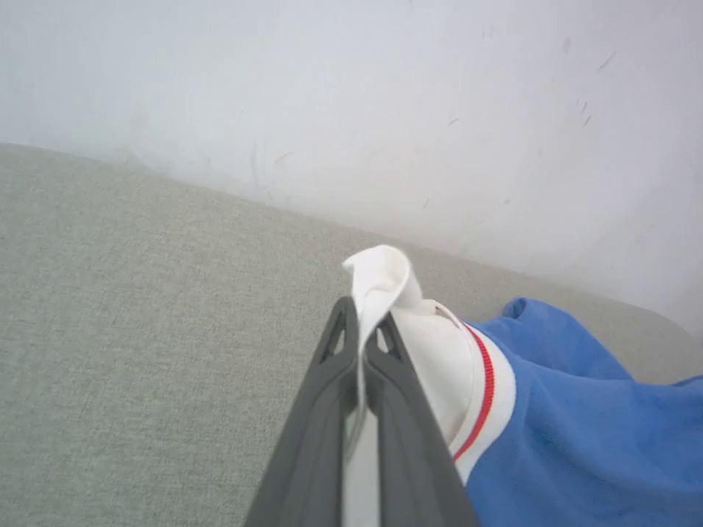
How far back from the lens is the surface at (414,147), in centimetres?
50.9 cm.
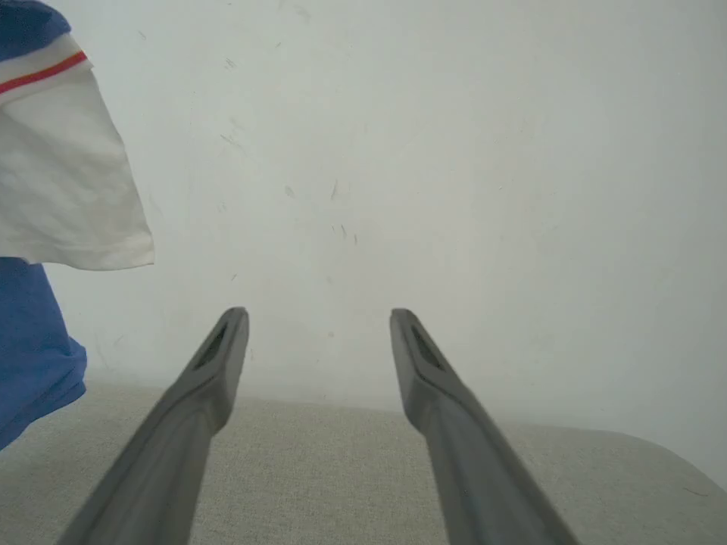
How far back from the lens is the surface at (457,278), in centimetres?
55.1 cm.
